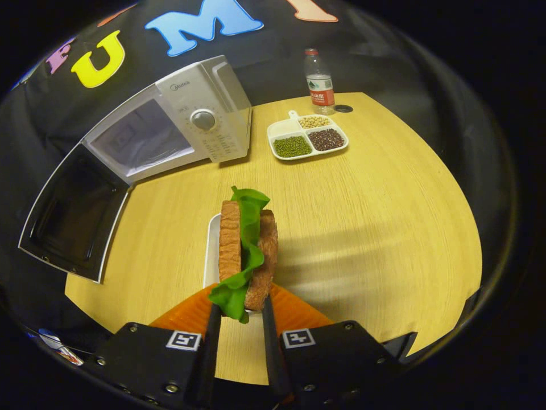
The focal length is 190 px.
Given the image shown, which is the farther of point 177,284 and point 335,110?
point 335,110

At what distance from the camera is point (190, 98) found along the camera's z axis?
22.1 centimetres

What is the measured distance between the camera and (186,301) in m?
0.096

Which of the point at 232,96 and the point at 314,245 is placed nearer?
the point at 314,245

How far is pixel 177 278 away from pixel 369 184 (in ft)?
1.213

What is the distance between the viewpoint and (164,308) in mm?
225

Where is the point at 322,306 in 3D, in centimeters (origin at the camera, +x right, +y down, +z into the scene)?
(6.9, 14.0, 19.0)

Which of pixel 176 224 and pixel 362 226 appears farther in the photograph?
pixel 176 224

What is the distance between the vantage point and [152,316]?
0.217 meters

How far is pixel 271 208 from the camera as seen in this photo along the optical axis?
0.960 ft

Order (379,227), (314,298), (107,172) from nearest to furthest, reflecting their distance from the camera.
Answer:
1. (314,298)
2. (379,227)
3. (107,172)

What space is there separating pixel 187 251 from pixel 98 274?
1.085ft

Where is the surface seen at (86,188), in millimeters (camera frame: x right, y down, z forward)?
(-492, -56, 290)

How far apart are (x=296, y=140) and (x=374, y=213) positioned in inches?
8.95

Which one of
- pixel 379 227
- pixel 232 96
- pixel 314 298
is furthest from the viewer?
pixel 232 96

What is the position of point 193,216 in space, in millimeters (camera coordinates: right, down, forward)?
(-153, 24, 325)

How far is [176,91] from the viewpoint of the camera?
202 mm

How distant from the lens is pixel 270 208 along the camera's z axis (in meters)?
0.293

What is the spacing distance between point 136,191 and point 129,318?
16.41 inches

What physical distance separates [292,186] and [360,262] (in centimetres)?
17.5

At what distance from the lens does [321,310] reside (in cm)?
18.7

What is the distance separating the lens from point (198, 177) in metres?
0.386

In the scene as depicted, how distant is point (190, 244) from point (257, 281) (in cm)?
22.5
